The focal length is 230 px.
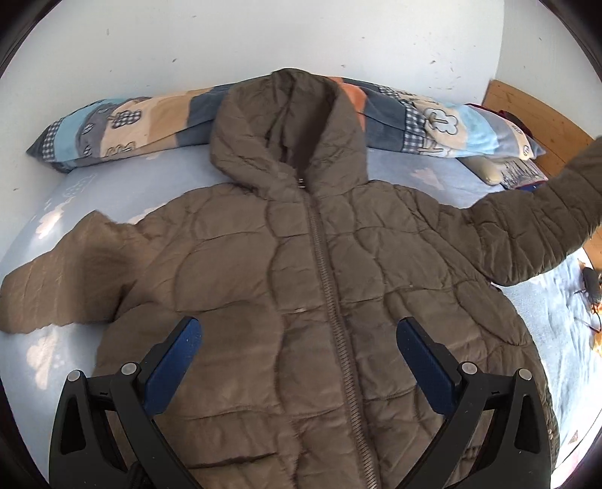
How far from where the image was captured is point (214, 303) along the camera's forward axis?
7.95 inches

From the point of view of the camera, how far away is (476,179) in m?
0.540

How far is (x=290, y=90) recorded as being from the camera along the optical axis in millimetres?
386

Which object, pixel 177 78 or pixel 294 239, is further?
pixel 177 78

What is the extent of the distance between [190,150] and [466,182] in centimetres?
75.3

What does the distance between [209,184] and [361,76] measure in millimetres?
857

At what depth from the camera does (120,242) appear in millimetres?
225

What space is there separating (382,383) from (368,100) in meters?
0.620

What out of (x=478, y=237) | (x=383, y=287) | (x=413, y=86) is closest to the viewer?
(x=383, y=287)

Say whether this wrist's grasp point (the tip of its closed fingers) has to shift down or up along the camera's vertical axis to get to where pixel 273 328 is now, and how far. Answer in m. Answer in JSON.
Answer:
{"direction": "down", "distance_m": 0.032}

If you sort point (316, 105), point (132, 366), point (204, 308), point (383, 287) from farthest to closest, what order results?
point (316, 105), point (383, 287), point (204, 308), point (132, 366)

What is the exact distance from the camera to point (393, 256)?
262mm

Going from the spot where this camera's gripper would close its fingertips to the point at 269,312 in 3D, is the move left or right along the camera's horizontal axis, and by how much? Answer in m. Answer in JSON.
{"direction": "left", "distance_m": 0.027}

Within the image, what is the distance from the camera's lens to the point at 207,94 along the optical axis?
0.486 m

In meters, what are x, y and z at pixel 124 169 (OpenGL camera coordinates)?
(-0.463, 0.219, -0.457)

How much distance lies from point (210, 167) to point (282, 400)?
0.453 m

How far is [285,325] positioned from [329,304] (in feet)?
0.157

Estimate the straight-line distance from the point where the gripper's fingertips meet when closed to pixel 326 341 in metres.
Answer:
0.076

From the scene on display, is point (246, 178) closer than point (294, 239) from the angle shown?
No

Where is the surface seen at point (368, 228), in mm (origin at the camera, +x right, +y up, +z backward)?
(91, 31, -295)

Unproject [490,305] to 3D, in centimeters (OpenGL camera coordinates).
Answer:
(23.4, -6.6, -20.7)

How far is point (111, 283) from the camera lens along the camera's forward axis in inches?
7.44

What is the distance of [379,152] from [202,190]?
1.481 feet

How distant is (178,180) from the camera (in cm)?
41.1

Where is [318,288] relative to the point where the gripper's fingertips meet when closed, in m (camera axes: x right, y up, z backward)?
(0.019, -0.002, -0.099)

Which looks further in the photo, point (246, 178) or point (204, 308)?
point (246, 178)

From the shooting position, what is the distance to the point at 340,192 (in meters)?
0.345
